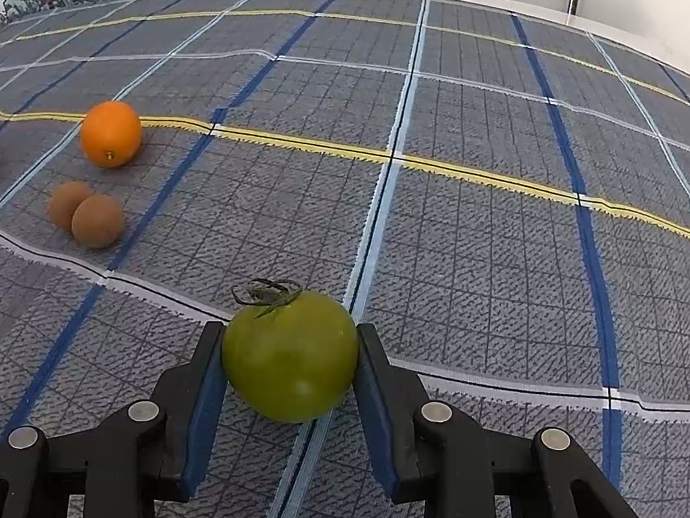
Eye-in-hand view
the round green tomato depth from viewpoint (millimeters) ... 99
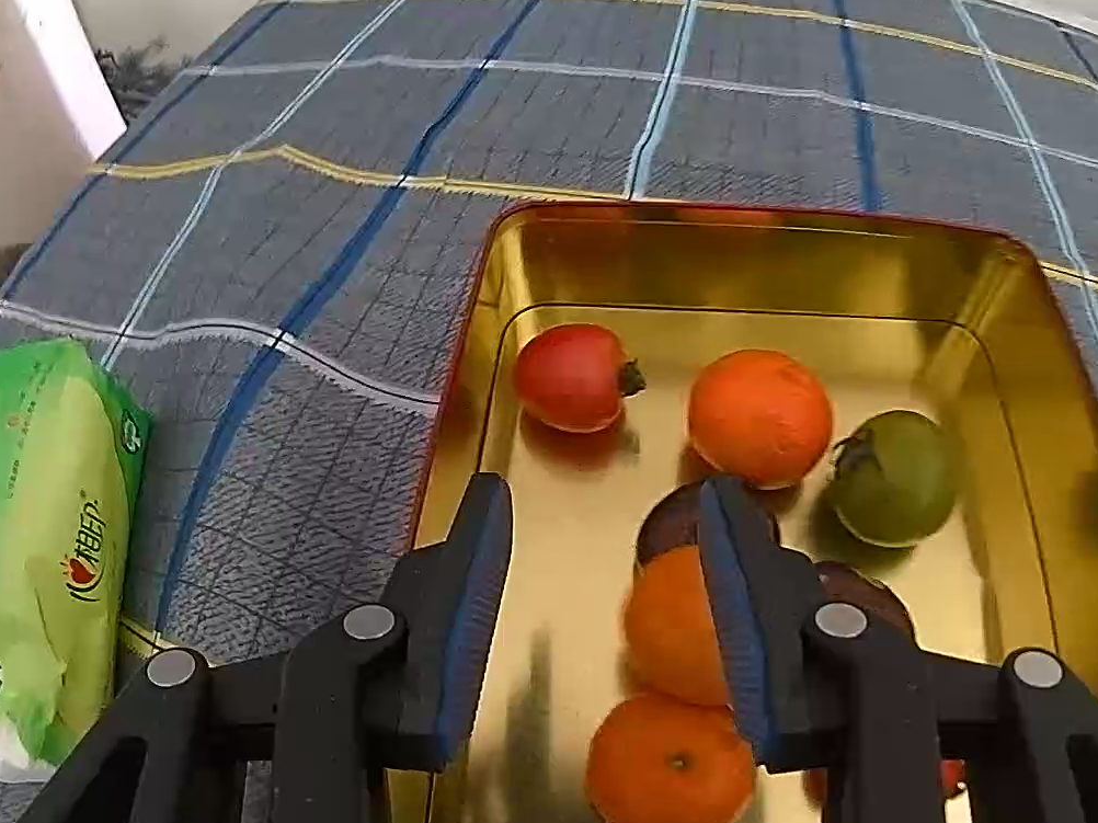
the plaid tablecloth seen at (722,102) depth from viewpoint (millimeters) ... 329
